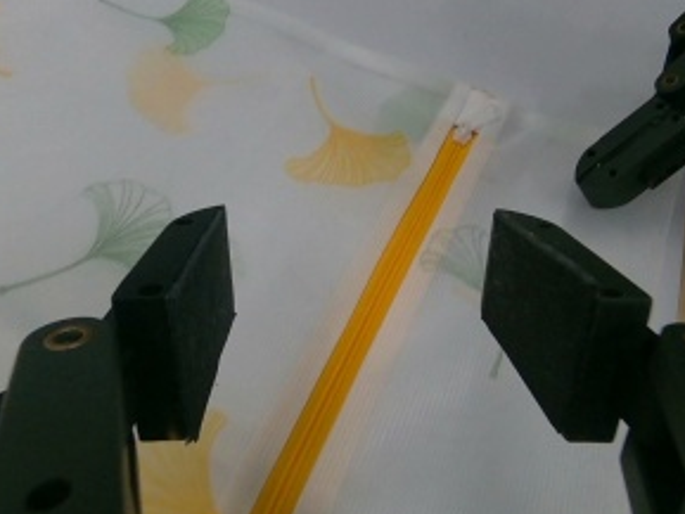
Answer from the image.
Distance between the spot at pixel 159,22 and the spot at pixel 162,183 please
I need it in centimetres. 10.3 cm
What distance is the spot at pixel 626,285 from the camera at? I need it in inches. 3.1 in
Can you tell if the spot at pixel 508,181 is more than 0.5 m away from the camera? no
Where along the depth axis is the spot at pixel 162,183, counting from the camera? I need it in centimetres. 19.4 cm
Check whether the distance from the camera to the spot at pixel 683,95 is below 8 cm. no
